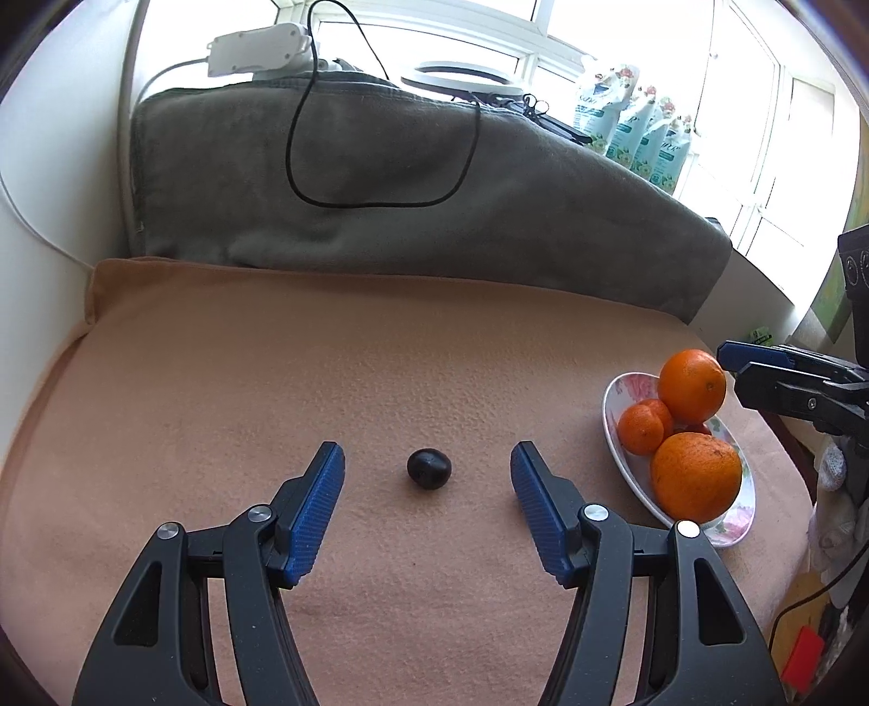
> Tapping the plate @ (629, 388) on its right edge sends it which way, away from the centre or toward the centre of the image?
Toward the centre.
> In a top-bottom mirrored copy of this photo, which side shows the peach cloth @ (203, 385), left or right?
Left.
